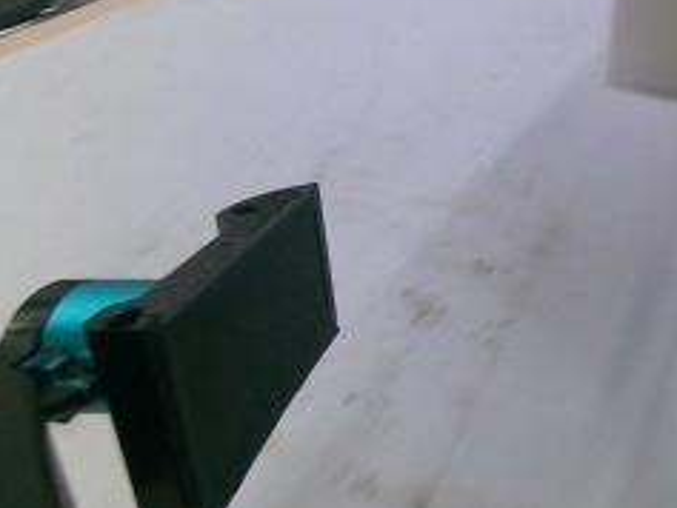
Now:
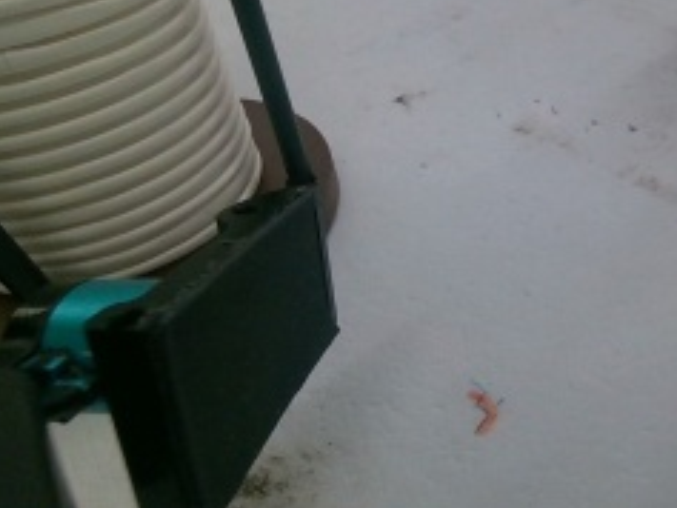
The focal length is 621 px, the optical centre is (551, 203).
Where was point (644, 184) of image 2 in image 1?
[357, 492]
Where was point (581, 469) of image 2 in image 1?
out of view
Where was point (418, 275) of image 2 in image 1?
out of view
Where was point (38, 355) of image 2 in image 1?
on the gripper
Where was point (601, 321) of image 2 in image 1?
out of view
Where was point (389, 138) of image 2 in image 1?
hidden
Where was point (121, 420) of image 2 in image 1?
on the gripper
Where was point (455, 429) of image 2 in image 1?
out of view
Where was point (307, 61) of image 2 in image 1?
out of view
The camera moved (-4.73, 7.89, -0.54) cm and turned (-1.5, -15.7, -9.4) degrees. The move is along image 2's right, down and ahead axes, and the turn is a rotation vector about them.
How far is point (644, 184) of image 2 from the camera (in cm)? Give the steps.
In image 1: (357, 492)
Lens distortion: small
Without the rotation = (357, 492) rotated by (1.5, 15.7, 9.4) degrees = (494, 438)
Shift in y = 438 − 184 = 254 px
Pixels from centre = 438 − 203 = 235 px
Depth = (focal length × move down − pixels from centre × move ahead) ÷ shift = (621 × 7.89 − 235 × (-0.54)) ÷ 254 = (4899.69 − (-126.9)) ÷ 254 = 5026.59 ÷ 254 = 19.8 cm
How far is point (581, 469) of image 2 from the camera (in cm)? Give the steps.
In image 1: out of view, so can't triangulate
Depth ≈ 12.4 cm
